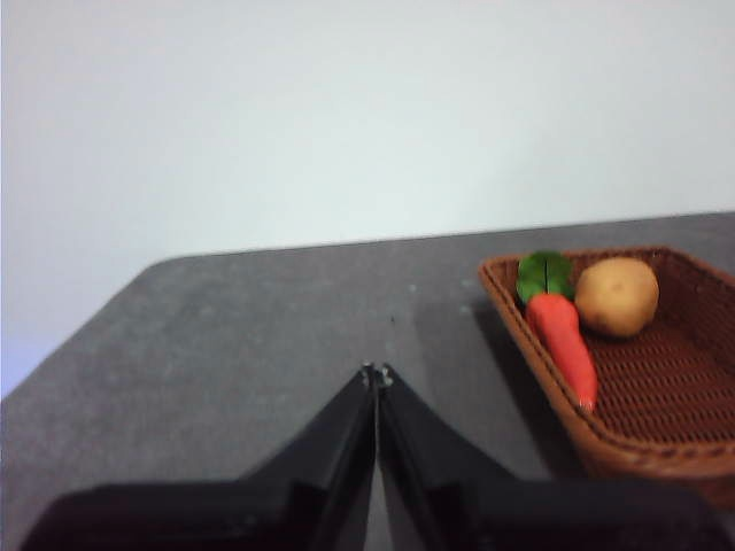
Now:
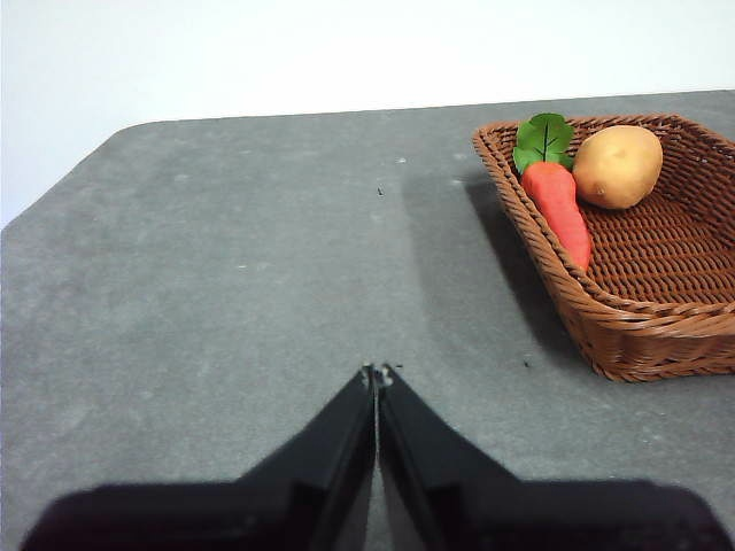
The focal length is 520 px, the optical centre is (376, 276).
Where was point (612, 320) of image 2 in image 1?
[620, 463]
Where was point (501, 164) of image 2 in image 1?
[504, 297]
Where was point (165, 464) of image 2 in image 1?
out of view
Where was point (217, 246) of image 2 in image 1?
[239, 379]
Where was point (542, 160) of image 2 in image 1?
[544, 291]
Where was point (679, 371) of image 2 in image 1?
hidden
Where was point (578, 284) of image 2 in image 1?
[584, 424]
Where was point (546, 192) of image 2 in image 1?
[549, 323]
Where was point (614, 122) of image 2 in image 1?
[610, 254]
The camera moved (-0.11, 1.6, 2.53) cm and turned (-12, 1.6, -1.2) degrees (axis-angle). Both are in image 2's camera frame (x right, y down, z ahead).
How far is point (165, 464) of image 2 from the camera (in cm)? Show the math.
In image 1: out of view, so can't triangulate
Depth: about 25.2 cm
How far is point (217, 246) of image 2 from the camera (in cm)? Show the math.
In image 1: (239, 379)
Lens distortion: small
Corrected for the turn = (239, 379) rotated by (12, -1.6, 1.2) degrees = (225, 266)
Parallax in y = 266 - 246 = 20 px
Pixels from centre = 266 - 276 = -10 px
Depth = (focal length * move down - pixels from centre * move ahead) / parallax = (520 * 1.6 - (-10) * 2.53) / 20 = (832 - (-25.3)) / 20 = 857.3 / 20 = 42.9 cm
